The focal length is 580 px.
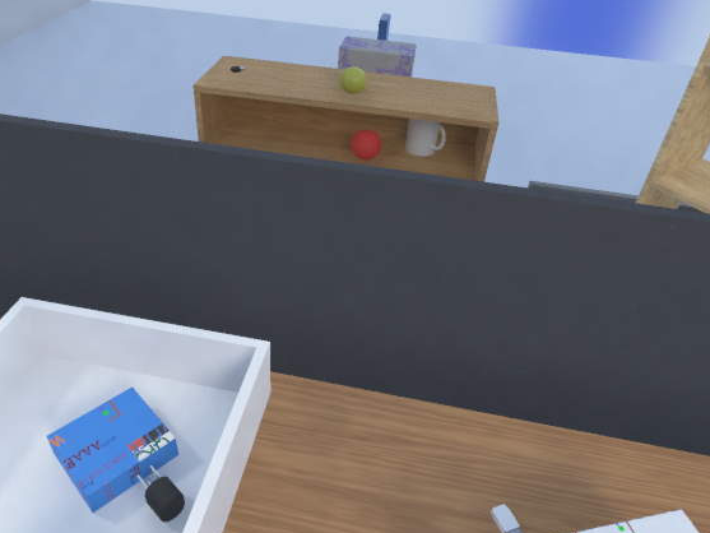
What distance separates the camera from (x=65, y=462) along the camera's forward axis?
479mm

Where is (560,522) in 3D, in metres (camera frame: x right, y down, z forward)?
(0.177, 0.222, 0.514)

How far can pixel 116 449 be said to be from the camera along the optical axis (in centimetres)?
49.3

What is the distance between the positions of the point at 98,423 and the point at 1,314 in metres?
0.668

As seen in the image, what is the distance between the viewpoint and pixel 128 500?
0.487 meters

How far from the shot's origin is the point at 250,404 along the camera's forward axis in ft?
1.659

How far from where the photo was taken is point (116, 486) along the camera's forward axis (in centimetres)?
48.0

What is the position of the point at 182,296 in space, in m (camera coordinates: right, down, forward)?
(-0.281, 0.049, 0.922)

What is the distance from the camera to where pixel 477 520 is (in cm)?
50.7

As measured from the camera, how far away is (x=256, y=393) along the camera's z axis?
0.525m

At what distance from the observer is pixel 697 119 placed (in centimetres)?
118.5

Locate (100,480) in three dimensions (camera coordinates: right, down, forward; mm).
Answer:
(-212, 178, 469)

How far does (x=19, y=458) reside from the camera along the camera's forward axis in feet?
1.662
